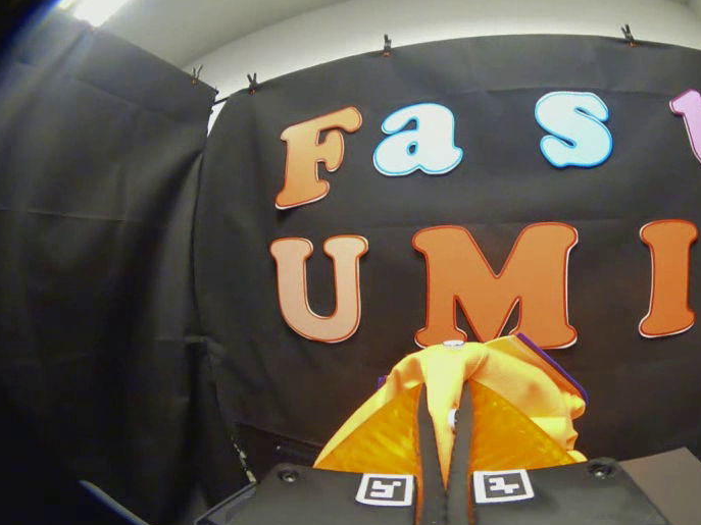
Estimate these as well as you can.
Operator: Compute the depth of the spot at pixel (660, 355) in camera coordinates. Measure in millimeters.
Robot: 465 mm from the camera.
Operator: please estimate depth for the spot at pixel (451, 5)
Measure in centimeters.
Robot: Around 91.3 cm.
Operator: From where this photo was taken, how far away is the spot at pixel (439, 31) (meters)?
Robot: The depth is 0.910 m.
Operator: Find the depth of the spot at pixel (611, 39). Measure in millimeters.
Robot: Around 525 mm.
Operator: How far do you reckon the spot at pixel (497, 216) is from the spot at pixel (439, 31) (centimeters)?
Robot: It comes to 92.0 cm.
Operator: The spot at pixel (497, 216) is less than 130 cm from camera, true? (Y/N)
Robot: Y
